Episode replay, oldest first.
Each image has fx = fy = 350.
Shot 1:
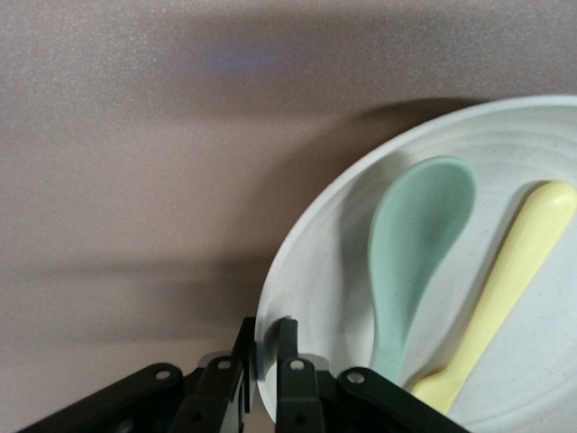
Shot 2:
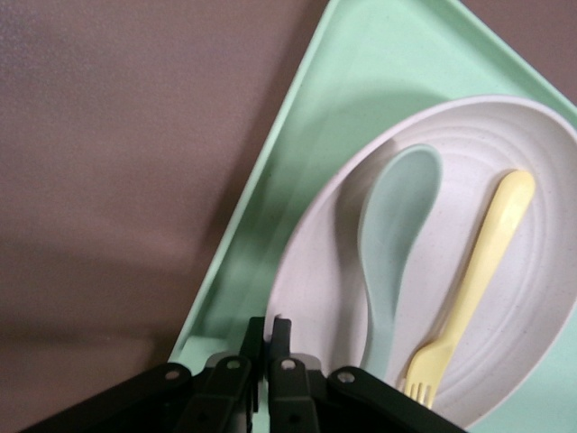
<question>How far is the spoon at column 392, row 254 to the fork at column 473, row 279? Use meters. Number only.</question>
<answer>0.064</answer>
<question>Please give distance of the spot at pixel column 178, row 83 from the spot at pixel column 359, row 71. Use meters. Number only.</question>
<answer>0.080</answer>
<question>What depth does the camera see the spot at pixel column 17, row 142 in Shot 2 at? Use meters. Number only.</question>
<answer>0.126</answer>
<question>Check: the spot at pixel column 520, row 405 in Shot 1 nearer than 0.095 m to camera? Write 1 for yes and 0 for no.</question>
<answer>0</answer>
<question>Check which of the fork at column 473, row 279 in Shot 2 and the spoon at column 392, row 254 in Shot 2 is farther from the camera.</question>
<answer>fork</answer>
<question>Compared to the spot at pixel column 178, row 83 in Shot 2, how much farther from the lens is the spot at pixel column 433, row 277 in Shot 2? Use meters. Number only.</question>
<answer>0.044</answer>
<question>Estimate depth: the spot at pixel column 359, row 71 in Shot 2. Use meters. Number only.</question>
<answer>0.159</answer>
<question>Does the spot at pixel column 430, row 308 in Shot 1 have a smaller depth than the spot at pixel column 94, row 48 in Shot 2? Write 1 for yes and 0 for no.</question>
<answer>0</answer>
